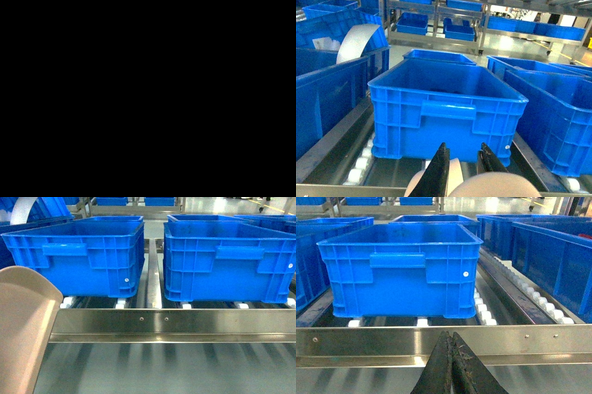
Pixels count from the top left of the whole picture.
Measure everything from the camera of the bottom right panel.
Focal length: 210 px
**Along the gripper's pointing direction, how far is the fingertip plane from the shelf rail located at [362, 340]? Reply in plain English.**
Along where the gripper points, the separation between its tips and the shelf rail located at [362, 340] is 8.6in.

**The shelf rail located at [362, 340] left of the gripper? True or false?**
True

